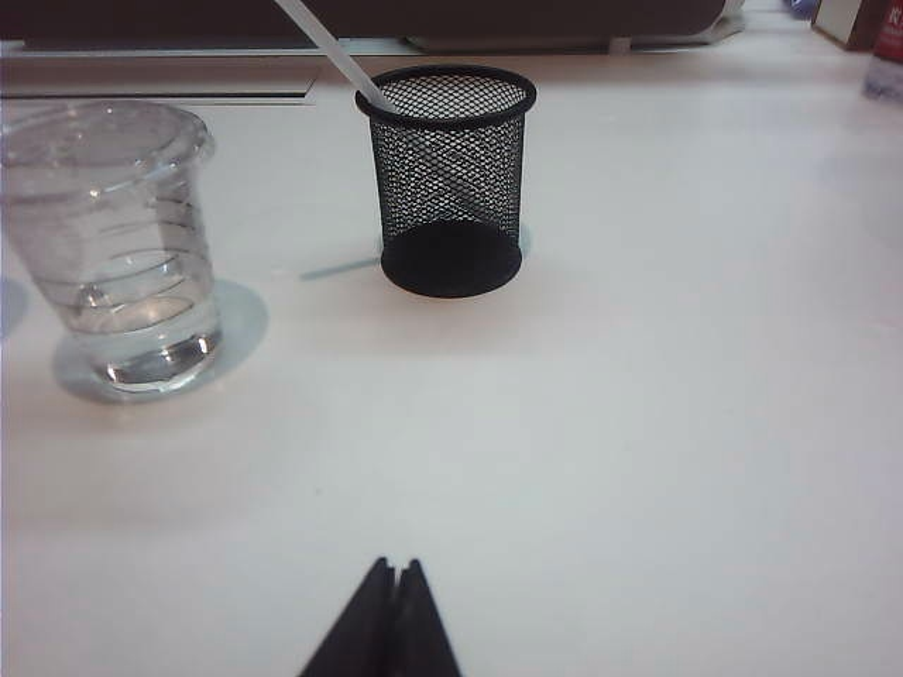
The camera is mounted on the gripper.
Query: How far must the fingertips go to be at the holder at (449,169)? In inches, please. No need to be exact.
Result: 10 inches
